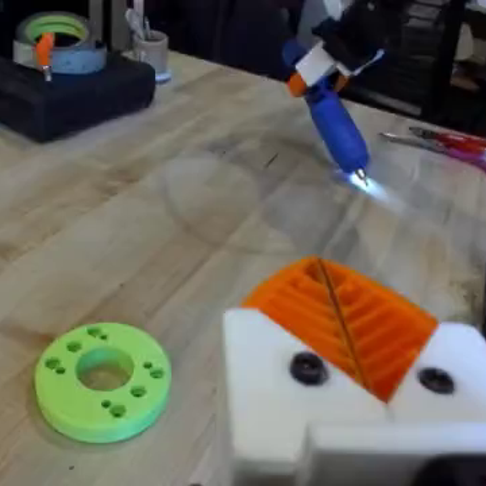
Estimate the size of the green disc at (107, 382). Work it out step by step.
Physical size ≈ 8.5 cm
Opposite edges: (35, 382), (169, 382)
Size in the image = 169 - 35 = 134 px
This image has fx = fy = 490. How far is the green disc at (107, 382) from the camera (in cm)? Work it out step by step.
Distance from the camera = focal length * physical size / size in the image = 490 * 8.5 / 134 = 31.1 cm
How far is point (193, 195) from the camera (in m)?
0.57
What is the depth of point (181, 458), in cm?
30.3
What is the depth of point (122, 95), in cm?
69.6
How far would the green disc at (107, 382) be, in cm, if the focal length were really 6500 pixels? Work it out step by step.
Distance from the camera = focal length * physical size / size in the image = 6500 * 8.5 / 134 = 412.3 cm
